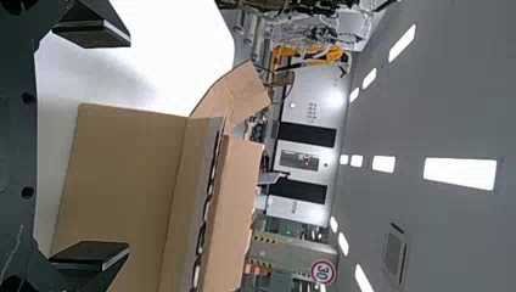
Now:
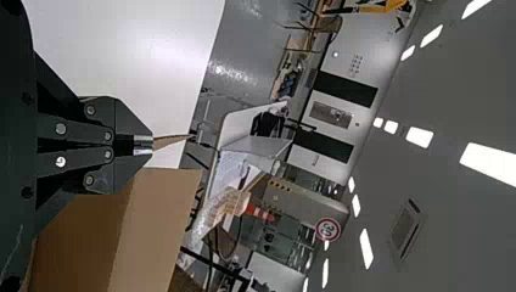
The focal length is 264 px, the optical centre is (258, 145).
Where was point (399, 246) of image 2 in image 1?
[395, 271]
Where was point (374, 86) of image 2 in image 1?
[332, 128]
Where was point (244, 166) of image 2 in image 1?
hidden
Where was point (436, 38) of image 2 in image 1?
[373, 80]
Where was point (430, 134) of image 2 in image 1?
[392, 159]
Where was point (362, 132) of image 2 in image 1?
[331, 171]
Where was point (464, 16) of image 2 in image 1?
[390, 59]
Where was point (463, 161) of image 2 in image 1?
[426, 176]
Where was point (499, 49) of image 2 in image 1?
[424, 80]
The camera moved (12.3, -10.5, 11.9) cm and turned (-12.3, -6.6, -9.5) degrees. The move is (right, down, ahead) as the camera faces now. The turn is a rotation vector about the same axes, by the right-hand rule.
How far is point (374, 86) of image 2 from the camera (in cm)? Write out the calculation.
Match in image 1: (332, 128)
Lens distortion: small
With the camera's turn undone = (332, 128) rotated by (12.3, 6.6, 9.5) degrees = (376, 84)
Disparity in x = 376 - 374 = 2 px, too small to triangulate
Depth ≈ 955.5 cm
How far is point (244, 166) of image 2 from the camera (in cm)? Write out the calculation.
Match in image 1: hidden, so can't triangulate
Depth ≈ 149.7 cm
